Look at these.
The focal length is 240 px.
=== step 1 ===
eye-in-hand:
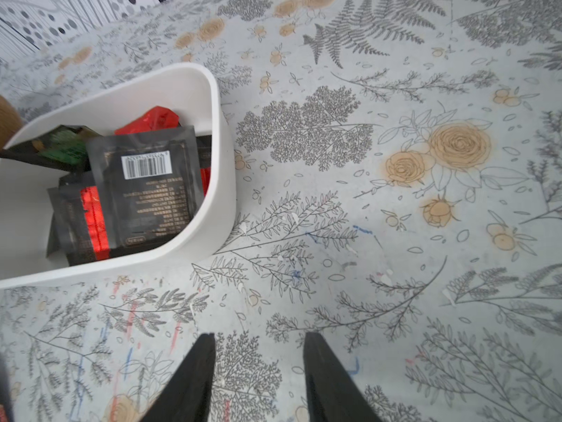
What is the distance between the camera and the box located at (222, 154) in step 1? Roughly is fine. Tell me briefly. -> Somewhere near 16 cm.
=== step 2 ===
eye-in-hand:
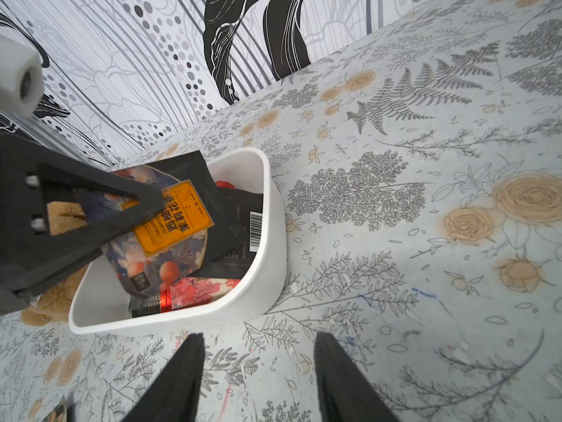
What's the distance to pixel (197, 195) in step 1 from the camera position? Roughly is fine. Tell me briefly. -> That's 17 cm.
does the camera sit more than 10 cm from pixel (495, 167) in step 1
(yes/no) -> Yes.
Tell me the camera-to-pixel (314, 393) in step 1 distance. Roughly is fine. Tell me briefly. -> It's roughly 8 cm from the lens.
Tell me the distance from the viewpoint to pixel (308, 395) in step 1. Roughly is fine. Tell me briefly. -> 9 cm, roughly.
